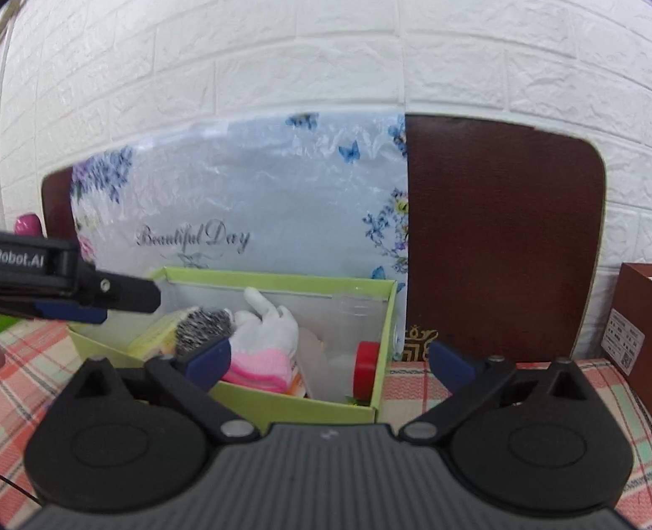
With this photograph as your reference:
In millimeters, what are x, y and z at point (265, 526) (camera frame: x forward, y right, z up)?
(33, -9, -38)

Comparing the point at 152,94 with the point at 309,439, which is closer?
the point at 309,439

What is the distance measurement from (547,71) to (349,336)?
0.345 metres

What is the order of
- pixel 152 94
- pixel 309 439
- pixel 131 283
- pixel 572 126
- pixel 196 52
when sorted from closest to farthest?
pixel 309 439 < pixel 131 283 < pixel 572 126 < pixel 196 52 < pixel 152 94

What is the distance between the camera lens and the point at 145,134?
1.074 ft

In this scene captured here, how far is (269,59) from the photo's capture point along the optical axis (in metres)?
0.269

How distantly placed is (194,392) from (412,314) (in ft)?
0.850

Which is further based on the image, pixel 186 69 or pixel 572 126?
pixel 186 69

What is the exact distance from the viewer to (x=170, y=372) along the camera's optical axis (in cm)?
7.7

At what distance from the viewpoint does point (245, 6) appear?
0.250 metres

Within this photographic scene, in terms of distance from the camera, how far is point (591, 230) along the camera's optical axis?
0.224 m

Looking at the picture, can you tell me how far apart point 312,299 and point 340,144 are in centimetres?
14.9

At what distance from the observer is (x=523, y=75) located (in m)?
0.216

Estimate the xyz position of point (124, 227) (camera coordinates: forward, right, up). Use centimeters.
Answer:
(34.9, -26.6, 4.9)

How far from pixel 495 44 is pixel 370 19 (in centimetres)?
12.5

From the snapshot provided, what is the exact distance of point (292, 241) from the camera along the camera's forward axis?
0.301 meters

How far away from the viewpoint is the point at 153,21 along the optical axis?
10.69 inches

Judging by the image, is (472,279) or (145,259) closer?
(472,279)

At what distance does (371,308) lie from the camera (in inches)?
11.37

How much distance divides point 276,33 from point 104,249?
368mm

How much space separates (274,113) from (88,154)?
330 mm

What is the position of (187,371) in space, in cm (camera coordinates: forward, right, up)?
(8.7, -4.4, -3.3)

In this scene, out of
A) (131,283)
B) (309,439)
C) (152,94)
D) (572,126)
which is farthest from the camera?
(152,94)
